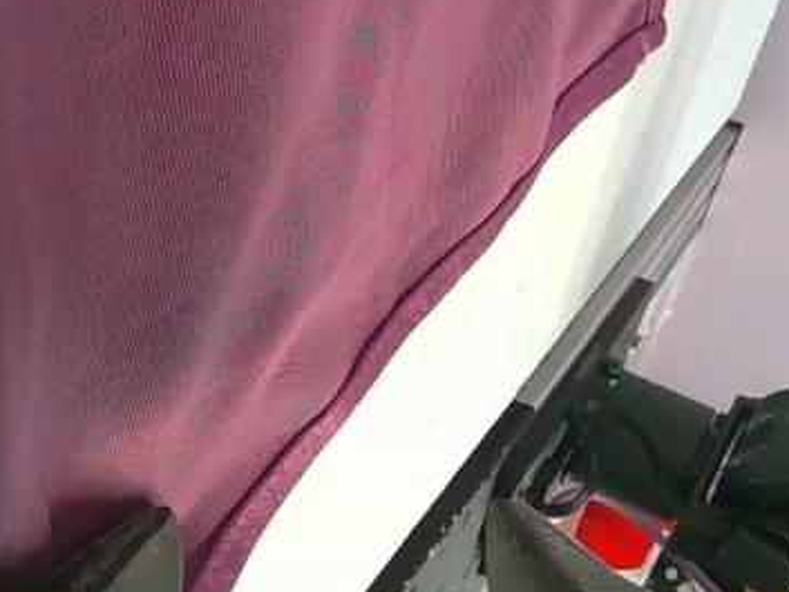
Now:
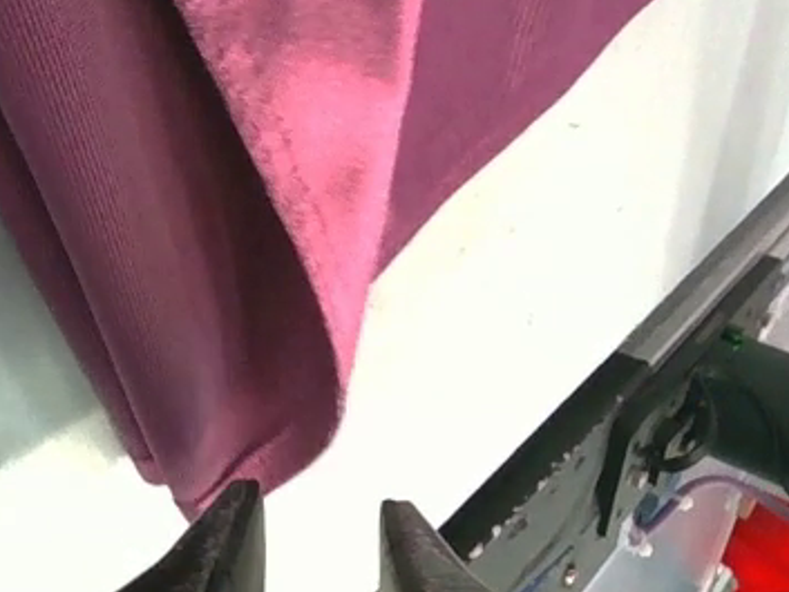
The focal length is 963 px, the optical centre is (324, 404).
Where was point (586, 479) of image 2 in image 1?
[471, 530]
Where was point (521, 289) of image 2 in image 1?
[429, 393]
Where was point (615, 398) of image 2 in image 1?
[502, 450]
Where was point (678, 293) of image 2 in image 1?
[567, 333]
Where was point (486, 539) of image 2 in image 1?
out of view
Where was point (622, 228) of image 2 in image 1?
[523, 302]
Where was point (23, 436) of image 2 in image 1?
out of view
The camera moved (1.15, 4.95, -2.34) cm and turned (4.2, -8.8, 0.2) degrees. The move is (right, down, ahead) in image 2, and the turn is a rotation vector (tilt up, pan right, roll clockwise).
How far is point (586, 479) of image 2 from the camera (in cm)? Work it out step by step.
Same point in image 1: (471, 530)
Lens distortion: small
Corrected for the turn = (471, 530) rotated by (-4.2, 8.8, -0.2) degrees = (631, 608)
Parallax in y = 608 − 479 = 129 px
Pixels from centre = 608 − 404 = 204 px
Depth = (focal length × move down − pixels from centre × move ahead) ÷ parallax = (963 × 4.95 − 204 × (-2.34)) ÷ 129 = (4766.85 − (-477.36)) ÷ 129 = 5244.21 ÷ 129 = 40.7 cm
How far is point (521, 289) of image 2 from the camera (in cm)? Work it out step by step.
Same point in image 1: (429, 393)
Lens distortion: small
Corrected for the turn = (429, 393) rotated by (-4.2, 8.8, -0.2) degrees = (583, 464)
Parallax in y = 464 − 289 = 175 px
Pixels from centre = 464 − 404 = 60 px
Depth = (focal length × move down − pixels from centre × move ahead) ÷ parallax = (963 × 4.95 − 60 × (-2.34)) ÷ 175 = (4766.85 − (-140.4)) ÷ 175 = 4907.25 ÷ 175 = 28.0 cm
